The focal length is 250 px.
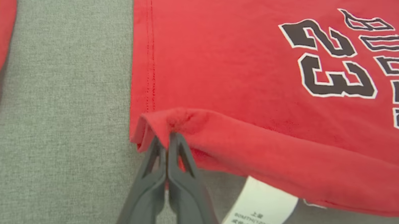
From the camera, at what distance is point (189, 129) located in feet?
0.36

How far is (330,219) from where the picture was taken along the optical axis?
17.5cm

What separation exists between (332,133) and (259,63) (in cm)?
7.6

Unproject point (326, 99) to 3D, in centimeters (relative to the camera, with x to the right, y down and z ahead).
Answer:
(10.1, -1.0, 21.3)

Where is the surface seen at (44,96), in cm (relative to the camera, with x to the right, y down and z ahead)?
(-11.0, -1.1, 16.0)

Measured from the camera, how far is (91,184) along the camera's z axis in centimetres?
14.3

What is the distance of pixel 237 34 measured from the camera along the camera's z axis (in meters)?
0.23

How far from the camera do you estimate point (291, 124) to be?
19.2cm

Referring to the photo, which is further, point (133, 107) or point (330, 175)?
point (133, 107)

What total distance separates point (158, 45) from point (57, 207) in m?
0.14

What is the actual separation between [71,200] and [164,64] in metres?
0.12

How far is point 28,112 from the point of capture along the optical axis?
15.2cm

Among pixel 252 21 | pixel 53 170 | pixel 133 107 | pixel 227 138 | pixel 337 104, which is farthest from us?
pixel 252 21

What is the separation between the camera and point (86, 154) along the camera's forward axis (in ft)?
0.49

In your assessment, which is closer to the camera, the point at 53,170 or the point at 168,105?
the point at 53,170

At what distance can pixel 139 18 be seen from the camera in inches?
8.30

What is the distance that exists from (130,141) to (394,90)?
0.24m

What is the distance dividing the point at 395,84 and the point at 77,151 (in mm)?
280

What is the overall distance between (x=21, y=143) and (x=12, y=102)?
0.108 ft

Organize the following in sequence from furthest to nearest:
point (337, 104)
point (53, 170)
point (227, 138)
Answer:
point (337, 104)
point (53, 170)
point (227, 138)

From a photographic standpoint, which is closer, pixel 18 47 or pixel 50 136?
pixel 50 136

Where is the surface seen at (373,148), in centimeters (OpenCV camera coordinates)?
(13.0, 2.8, 20.0)

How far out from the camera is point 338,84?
22.7 centimetres
